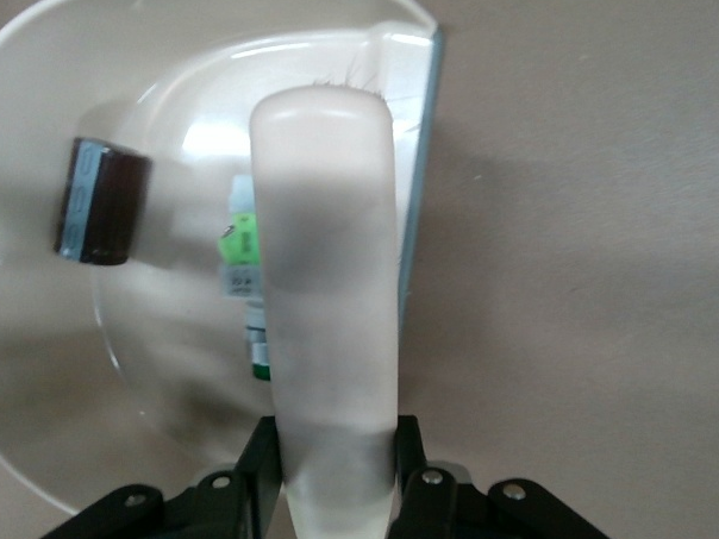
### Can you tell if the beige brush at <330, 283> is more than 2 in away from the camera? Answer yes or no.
Yes.

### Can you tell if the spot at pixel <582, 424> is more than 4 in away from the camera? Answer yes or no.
Yes.

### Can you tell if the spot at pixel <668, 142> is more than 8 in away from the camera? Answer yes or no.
No.

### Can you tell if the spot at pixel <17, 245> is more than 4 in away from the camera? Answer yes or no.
Yes.

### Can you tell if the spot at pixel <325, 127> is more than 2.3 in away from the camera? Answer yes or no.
Yes.

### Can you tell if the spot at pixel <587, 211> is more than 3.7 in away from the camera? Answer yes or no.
Yes.

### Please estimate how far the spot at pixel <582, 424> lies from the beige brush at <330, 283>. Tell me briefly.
Around 5.0 in, point to point.

